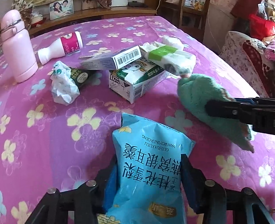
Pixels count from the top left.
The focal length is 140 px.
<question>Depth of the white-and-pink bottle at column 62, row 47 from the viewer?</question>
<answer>It's about 25.2 cm away.</answer>
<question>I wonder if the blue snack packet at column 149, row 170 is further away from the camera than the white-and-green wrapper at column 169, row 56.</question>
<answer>no</answer>
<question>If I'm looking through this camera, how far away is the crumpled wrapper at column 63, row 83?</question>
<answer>Roughly 16.0 cm.</answer>
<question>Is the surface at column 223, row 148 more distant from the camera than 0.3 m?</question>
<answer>no</answer>
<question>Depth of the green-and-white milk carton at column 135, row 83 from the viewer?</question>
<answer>About 16.4 cm.</answer>
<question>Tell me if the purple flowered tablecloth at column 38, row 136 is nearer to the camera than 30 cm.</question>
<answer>yes</answer>
